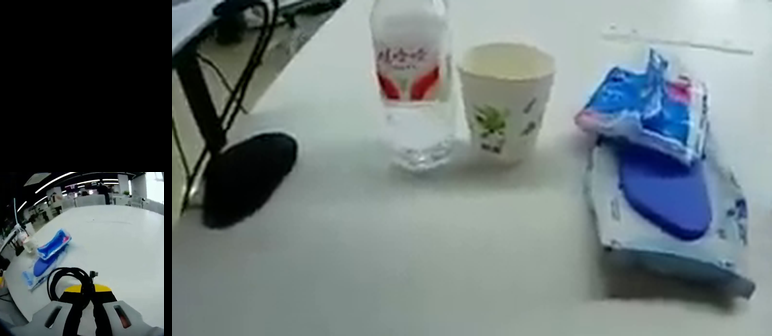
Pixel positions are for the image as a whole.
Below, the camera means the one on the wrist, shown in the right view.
Tell me how wide the paper cup near [507, 99] is. Report lengths in centimetres. -> 6.0
Given the blue tissue packet near [648, 109] and the round white table near [459, 308], return the one farther from the camera. -> blue tissue packet
How long is the paper cup near [507, 99] physically (centimetres)? -> 9.4
Depth to the paper cup near [507, 99], please. Report lengths in centimetres. -> 27.9
